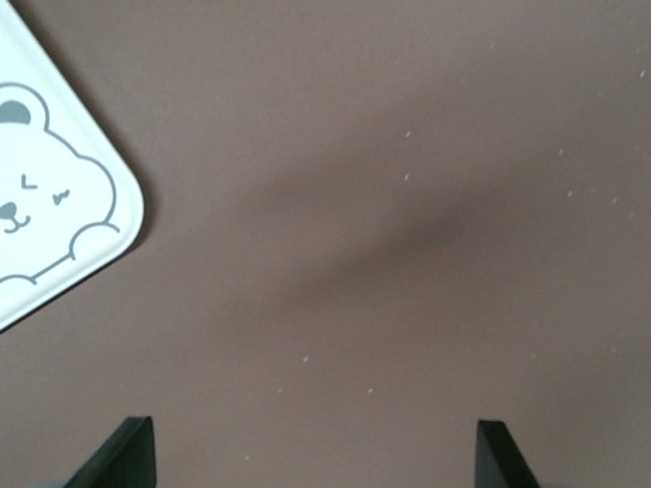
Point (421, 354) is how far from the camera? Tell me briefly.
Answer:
Point (421, 354) sits about 0.367 meters away.
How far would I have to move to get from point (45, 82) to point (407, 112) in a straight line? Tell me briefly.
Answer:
Around 0.207 meters, point to point.
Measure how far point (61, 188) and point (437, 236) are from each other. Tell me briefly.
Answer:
Around 0.227 meters, point to point.
